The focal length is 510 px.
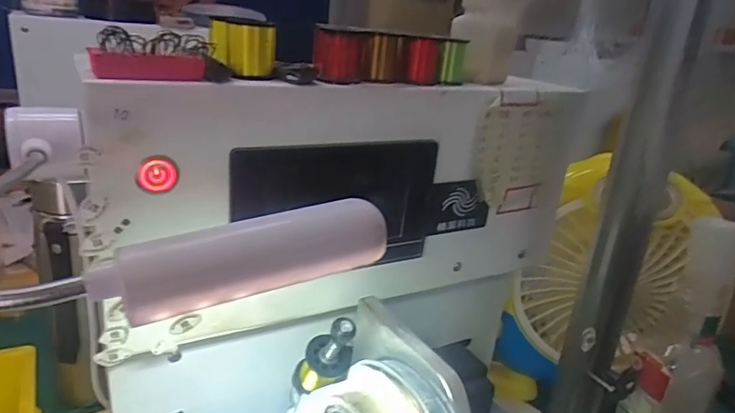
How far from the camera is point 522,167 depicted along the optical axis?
38.4 centimetres

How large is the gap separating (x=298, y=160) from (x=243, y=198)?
41 millimetres

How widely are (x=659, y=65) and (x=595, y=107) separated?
228 millimetres

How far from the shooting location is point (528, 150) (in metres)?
0.379

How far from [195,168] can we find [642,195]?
269mm

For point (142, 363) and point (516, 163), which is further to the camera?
point (516, 163)

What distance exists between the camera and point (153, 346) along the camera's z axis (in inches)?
11.52

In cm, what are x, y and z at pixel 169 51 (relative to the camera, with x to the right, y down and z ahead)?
(-9.7, -7.6, 25.1)

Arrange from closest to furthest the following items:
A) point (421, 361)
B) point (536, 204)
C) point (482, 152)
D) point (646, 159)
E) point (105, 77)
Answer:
point (105, 77) < point (421, 361) < point (646, 159) < point (482, 152) < point (536, 204)

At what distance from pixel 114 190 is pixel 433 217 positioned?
0.205 meters

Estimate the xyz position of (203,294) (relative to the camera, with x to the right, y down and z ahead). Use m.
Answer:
(-0.047, 0.025, 0.146)

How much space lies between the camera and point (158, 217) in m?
0.270

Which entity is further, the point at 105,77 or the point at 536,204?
the point at 536,204

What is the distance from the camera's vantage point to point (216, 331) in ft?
1.020

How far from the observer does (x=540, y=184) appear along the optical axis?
40.5 centimetres

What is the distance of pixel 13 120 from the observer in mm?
256

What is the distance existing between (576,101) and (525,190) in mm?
76

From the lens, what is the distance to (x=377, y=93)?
310 millimetres

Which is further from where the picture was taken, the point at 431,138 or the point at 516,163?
the point at 516,163

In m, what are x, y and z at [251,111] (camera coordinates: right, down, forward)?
(-0.062, -0.051, 0.274)

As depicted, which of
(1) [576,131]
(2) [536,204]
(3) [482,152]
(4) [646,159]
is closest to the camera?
(4) [646,159]

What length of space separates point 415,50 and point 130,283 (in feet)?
0.803

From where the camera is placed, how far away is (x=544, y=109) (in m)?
0.377
